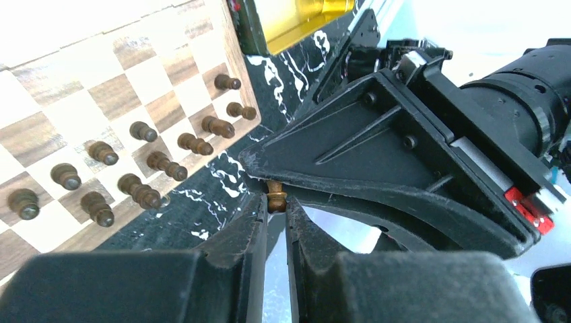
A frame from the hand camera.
how far apart the spot at pixel (196, 186) and the spot at pixel (110, 38)
Report lengths in cm.
I get 17.3 cm.
is the spot at pixel (110, 38) behind the spot at pixel (213, 106) depth-wise
Reply YES or NO.
NO
Please determine whether the spot at pixel (196, 186) is closer to the camera than the spot at pixel (277, 183). Reply YES or NO.
NO
Identify whichever of the spot at pixel (19, 93) and the spot at pixel (446, 198) lies farther from the camera.
Probably the spot at pixel (19, 93).
The spot at pixel (111, 107) closer than 50 cm to the lens? Reply YES or NO.
YES
